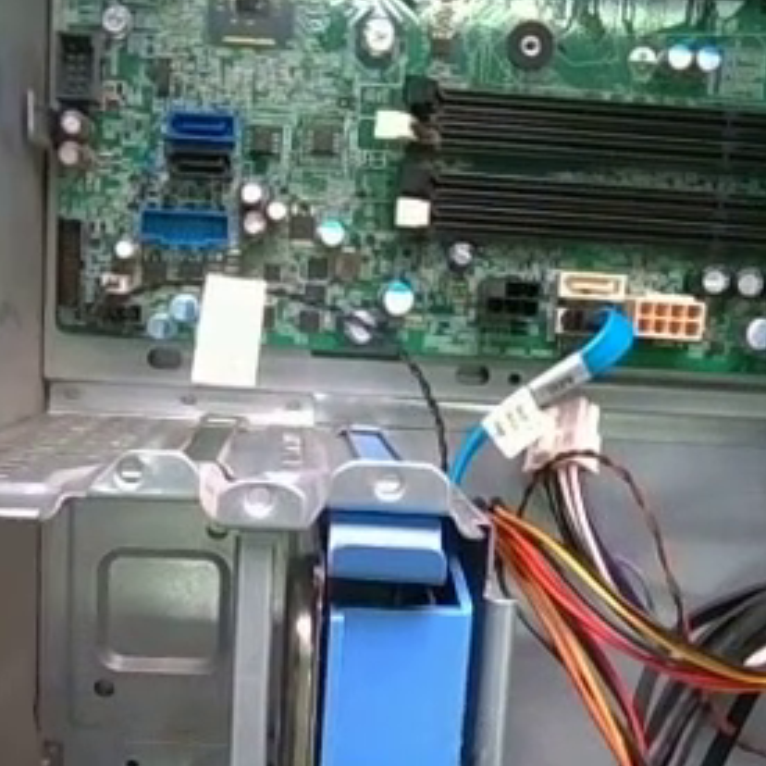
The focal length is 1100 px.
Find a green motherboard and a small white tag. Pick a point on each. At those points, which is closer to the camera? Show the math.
Green motherboard: at (475, 81), depth ≈ 28.2 cm
Small white tag: at (228, 328), depth ≈ 23.1 cm
Comparison: 23.1 < 28.2
Closer to the camera: small white tag
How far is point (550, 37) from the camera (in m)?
0.280
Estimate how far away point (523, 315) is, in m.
0.284
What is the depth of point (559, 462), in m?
0.295
